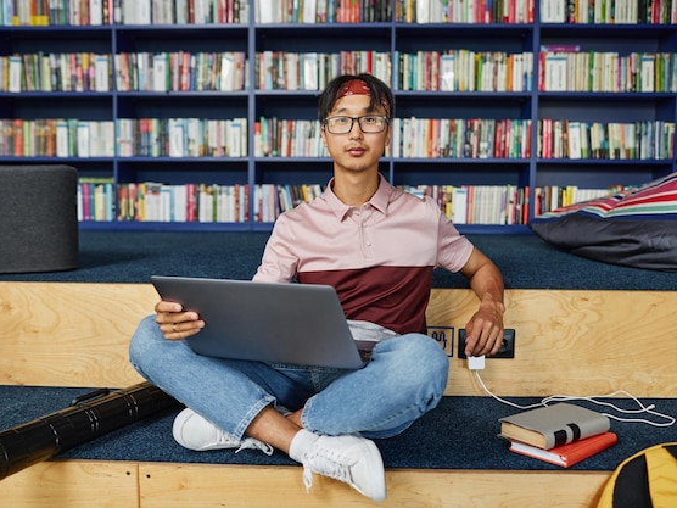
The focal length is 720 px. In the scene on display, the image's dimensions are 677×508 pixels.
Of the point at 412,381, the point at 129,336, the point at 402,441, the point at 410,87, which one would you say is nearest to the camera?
the point at 412,381

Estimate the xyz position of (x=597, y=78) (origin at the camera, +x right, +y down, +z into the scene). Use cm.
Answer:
(134, -91, 368)

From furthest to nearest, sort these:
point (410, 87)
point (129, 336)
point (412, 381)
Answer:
point (410, 87)
point (129, 336)
point (412, 381)

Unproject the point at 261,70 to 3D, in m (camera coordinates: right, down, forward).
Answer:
(-0.40, -0.96, 3.74)

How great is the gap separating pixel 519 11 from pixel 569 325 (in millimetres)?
2325

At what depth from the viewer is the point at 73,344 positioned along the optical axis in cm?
187

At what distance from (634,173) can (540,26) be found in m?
1.02

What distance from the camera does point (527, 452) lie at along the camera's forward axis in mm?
1382

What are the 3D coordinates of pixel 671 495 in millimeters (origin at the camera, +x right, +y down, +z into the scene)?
(579, 419, 1236)

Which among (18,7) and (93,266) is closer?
(93,266)

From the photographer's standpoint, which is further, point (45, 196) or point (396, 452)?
point (45, 196)

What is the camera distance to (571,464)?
1.33m

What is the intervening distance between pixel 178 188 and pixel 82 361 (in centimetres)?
210

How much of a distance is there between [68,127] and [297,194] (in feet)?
4.19

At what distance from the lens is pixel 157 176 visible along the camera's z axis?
415cm

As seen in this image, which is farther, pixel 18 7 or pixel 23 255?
pixel 18 7

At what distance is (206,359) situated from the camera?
1.36 metres

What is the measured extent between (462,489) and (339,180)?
0.66 meters

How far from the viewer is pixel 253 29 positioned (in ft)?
12.1

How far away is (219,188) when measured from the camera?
12.7ft

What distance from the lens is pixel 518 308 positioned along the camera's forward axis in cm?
180

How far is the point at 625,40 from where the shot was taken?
389 cm

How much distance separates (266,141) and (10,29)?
4.80 ft
